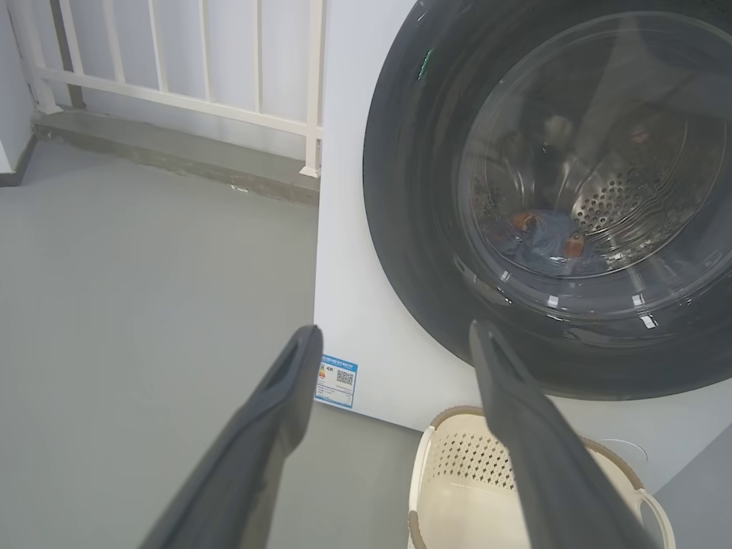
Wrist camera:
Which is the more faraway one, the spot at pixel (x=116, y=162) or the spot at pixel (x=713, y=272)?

spot at pixel (x=116, y=162)

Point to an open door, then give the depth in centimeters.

Not in frame

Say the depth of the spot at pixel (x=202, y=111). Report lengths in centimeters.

118.4

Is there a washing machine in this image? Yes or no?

Yes

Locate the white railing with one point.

(x=205, y=69)

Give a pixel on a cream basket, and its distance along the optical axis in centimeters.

(x=468, y=457), 53.4 cm

